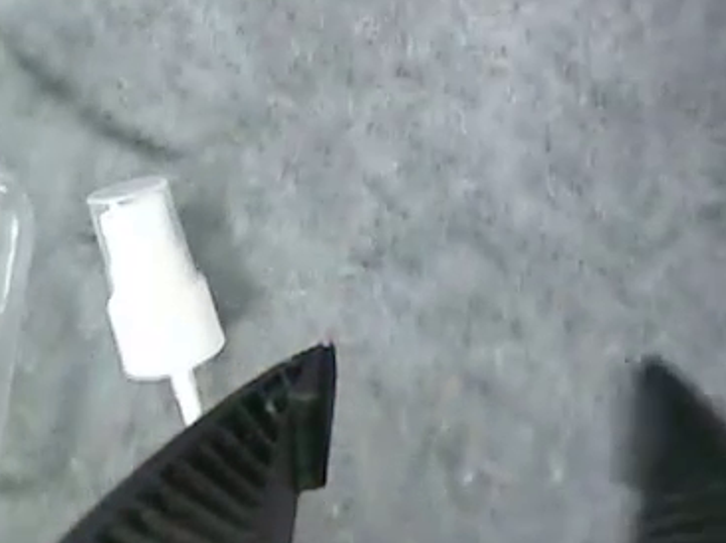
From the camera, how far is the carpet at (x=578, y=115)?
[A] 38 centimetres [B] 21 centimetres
[B] 21 centimetres
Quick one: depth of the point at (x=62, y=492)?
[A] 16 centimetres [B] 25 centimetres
[B] 25 centimetres
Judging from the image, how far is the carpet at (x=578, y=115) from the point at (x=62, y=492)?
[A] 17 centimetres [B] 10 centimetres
[A] 17 centimetres
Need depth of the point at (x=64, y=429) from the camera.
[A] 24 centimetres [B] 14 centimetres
[A] 24 centimetres
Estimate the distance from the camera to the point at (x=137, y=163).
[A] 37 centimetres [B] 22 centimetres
[B] 22 centimetres
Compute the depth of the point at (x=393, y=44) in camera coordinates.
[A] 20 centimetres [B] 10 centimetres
[A] 20 centimetres
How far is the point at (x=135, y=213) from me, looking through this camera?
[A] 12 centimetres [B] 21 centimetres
[B] 21 centimetres
